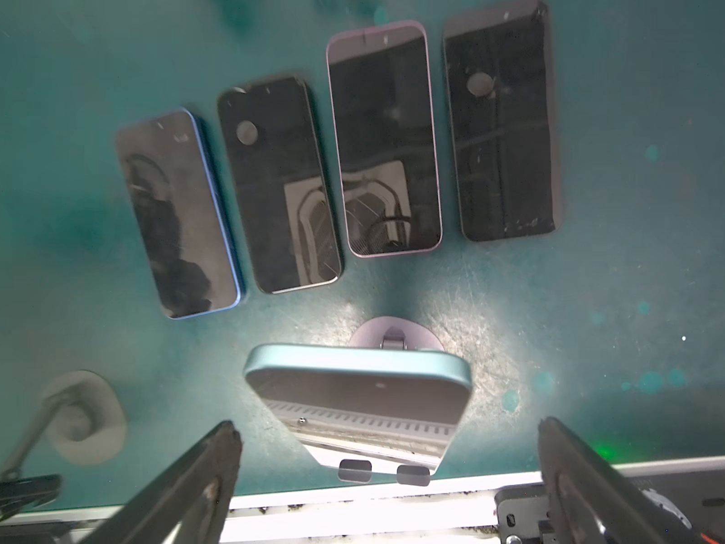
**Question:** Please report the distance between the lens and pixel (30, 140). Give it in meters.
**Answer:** Roughly 0.279m from the viewpoint.

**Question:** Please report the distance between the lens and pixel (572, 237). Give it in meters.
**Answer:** Roughly 0.205m from the viewpoint.

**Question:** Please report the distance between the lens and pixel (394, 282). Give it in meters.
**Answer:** Roughly 0.234m from the viewpoint.

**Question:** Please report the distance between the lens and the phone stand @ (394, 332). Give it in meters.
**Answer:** Roughly 0.238m from the viewpoint.

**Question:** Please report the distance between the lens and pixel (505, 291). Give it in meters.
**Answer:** Roughly 0.219m from the viewpoint.

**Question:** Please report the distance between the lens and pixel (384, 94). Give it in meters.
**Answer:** Roughly 0.215m from the viewpoint.

